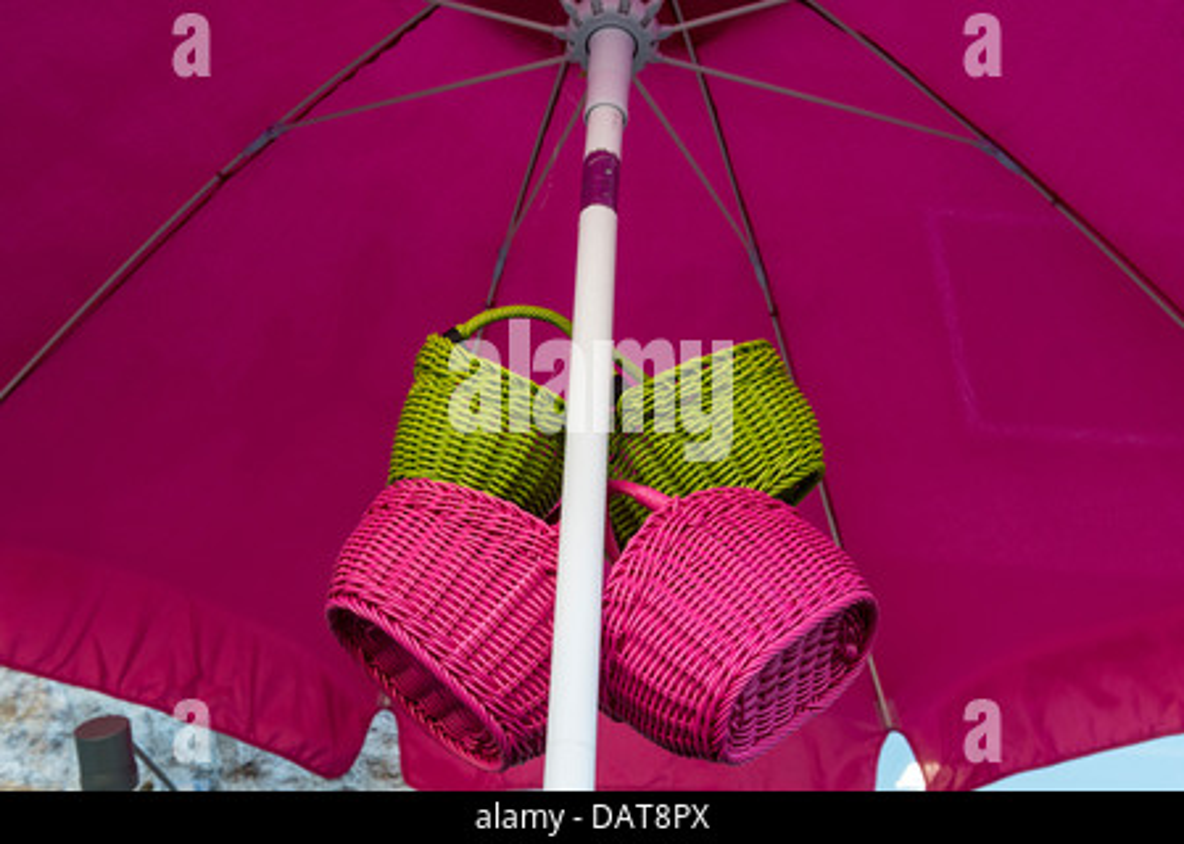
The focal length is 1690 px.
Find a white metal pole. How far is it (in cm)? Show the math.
Location: (586, 428)
Opposite edges: (565, 787), (607, 27)
Size in the image = sqrt((607 - 565)^2 + (787 - 27)^2) = 761 px
Actual size ≈ 84.9 cm
Distance from the camera = focal length * actual size / size in the image = 1690 * 84.9 / 761 = 188.5 cm
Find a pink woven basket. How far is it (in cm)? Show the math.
Location: (452, 615)
Opposite edges: (399, 481), (512, 763)
Size in the image = sqrt((512 - 399)^2 + (763 - 481)^2) = 304 px
Actual size ≈ 32.3 cm
Distance from the camera = focal length * actual size / size in the image = 1690 * 32.3 / 304 = 179.6 cm
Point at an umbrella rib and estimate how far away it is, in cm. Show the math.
Location: (816, 98)
Opposite edges: (655, 56), (979, 143)
Size in the image = sqrt((979 - 655)^2 + (143 - 56)^2) = 335 px
Actual size ≈ 45.4 cm
Distance from the camera = focal length * actual size / size in the image = 1690 * 45.4 / 335 = 229.0 cm
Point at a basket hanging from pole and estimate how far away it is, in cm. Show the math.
Location: (729, 623)
Opposite edges: (626, 721), (821, 534)
Size in the image = sqrt((821 - 626)^2 + (721 - 534)^2) = 270 px
Actual size ≈ 28.9 cm
Distance from the camera = focal length * actual size / size in the image = 1690 * 28.9 / 270 = 180.9 cm
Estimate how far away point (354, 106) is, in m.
2.425
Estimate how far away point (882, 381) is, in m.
2.598
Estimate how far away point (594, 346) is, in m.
1.942
